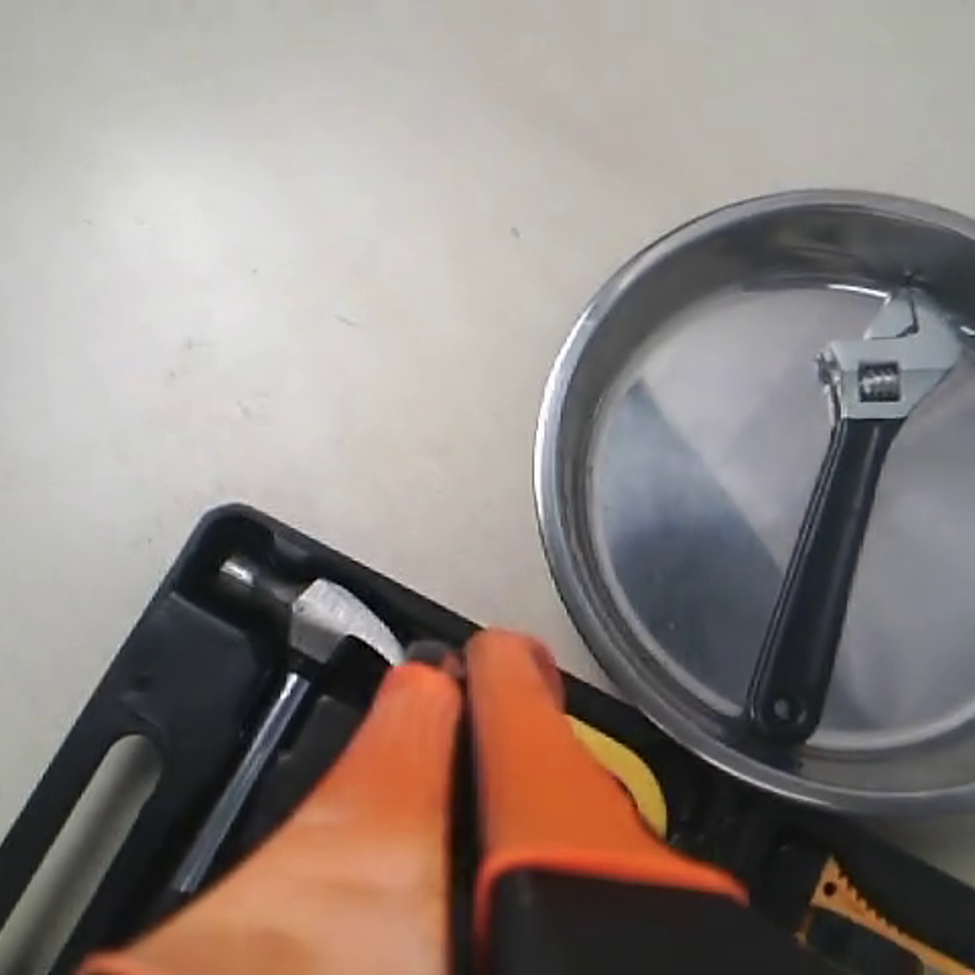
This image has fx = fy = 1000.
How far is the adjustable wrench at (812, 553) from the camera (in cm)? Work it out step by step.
Physical size ≈ 19.1 cm
Edges: (748, 721), (914, 290)
Size in pixels = √((914 − 748)² + (721 − 290)²) = 462 px
Distance = focal length × physical size ÷ size in pixels = 1000 × 19.1 ÷ 462 = 41.3 cm
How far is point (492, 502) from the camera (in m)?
0.407
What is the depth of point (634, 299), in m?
0.395
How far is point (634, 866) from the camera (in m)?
0.072
